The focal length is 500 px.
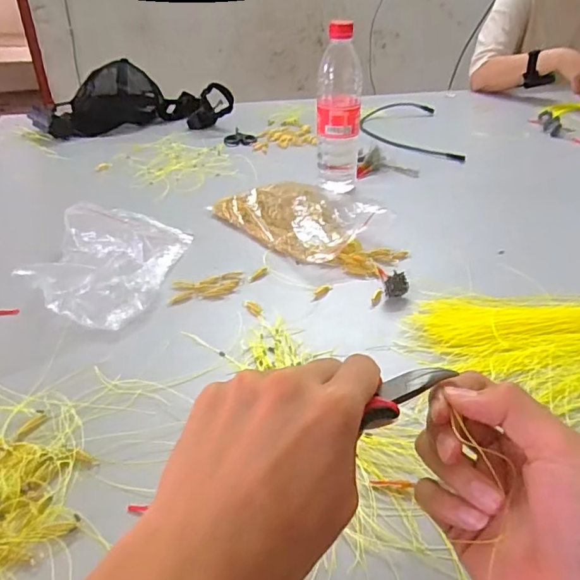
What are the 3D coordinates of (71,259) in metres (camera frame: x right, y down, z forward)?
(-0.243, -0.033, 0.554)

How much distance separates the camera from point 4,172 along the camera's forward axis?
0.762m

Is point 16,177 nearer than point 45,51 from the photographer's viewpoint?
Yes

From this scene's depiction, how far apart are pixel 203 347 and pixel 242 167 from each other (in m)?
0.424

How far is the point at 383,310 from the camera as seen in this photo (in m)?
0.508

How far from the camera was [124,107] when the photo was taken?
100.1cm

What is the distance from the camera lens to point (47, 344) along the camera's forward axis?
44.9cm

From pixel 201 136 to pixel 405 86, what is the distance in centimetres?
135.8

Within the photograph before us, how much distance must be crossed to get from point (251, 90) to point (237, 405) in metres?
1.824

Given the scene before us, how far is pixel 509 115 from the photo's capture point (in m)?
1.063

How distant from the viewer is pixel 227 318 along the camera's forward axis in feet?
1.593

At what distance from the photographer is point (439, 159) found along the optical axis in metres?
0.843

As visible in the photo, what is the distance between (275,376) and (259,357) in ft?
0.693

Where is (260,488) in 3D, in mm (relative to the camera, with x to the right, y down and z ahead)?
(-12, 81, 204)

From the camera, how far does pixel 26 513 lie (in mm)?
310

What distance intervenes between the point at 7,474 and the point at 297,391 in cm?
23.2

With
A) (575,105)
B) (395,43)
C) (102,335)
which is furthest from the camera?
(395,43)

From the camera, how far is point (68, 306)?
0.482 m

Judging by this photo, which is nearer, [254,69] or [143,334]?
[143,334]

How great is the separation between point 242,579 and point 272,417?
6.3 centimetres

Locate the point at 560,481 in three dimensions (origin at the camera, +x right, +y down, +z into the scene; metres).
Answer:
(0.114, 0.081, 0.211)

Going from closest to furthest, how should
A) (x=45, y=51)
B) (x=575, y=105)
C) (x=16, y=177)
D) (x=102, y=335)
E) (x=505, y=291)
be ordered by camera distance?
(x=102, y=335) → (x=505, y=291) → (x=16, y=177) → (x=575, y=105) → (x=45, y=51)

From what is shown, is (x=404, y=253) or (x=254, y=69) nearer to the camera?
(x=404, y=253)
